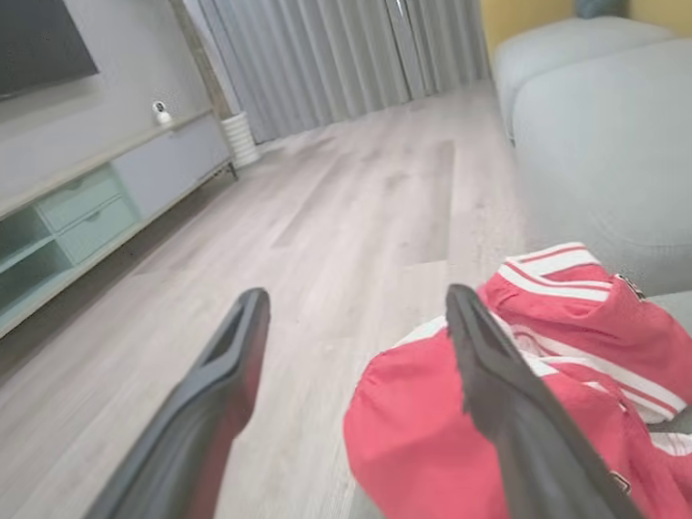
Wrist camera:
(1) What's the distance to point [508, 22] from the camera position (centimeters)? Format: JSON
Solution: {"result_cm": 243.4}
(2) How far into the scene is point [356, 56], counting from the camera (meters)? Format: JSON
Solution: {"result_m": 3.561}
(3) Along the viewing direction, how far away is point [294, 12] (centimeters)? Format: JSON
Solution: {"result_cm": 348.7}
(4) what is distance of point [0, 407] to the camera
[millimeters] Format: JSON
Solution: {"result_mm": 1394}
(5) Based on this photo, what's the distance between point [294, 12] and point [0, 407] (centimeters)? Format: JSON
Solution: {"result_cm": 327.2}
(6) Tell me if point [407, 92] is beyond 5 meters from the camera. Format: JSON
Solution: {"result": false}
